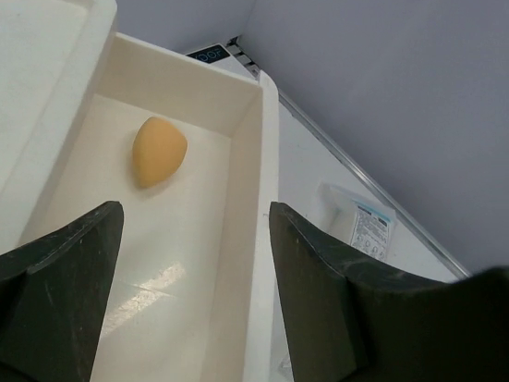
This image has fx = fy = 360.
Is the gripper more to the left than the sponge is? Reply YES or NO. NO
